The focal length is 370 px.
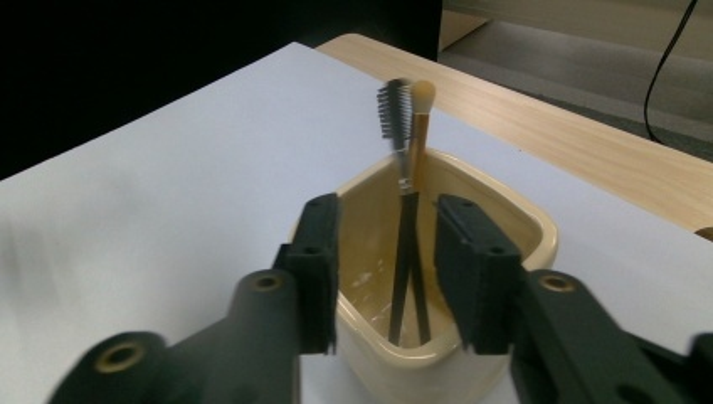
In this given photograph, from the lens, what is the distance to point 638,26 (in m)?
1.076

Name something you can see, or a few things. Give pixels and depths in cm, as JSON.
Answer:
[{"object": "cup", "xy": [513, 223], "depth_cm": 14.5}]

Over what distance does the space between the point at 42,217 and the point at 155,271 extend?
0.176 m

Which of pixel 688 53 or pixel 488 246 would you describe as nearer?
pixel 488 246

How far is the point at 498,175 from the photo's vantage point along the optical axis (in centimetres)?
30.0

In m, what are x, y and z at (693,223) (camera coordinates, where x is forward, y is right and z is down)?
(0.264, 0.245, 0.016)

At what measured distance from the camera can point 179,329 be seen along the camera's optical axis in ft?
0.834

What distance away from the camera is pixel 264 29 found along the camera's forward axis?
0.840 meters

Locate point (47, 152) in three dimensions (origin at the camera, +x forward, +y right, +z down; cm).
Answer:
(68.1, -57.9, -9.2)

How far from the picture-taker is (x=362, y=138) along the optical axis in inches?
14.33

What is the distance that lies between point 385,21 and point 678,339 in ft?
3.522

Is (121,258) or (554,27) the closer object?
(121,258)

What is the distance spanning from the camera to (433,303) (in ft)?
0.752

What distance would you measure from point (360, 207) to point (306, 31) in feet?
2.847

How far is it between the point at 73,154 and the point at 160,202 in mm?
194

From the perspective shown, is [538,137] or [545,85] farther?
[545,85]

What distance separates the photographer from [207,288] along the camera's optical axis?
273mm

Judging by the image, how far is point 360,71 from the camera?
0.458 metres
